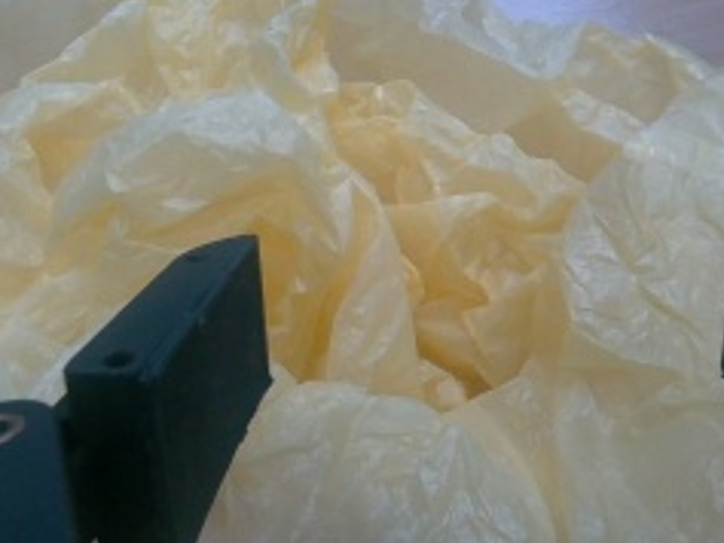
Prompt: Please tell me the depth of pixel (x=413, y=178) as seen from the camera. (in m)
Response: Around 0.182 m

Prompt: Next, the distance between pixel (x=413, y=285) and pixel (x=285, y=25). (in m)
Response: Around 0.076 m

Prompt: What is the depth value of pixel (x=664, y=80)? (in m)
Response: Around 0.181 m

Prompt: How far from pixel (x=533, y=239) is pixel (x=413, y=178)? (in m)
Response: Around 0.037 m

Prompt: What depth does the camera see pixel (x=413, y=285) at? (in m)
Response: Around 0.178 m

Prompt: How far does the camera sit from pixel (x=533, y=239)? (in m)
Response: Around 0.171 m

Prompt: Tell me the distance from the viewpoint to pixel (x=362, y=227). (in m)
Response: Around 0.161 m

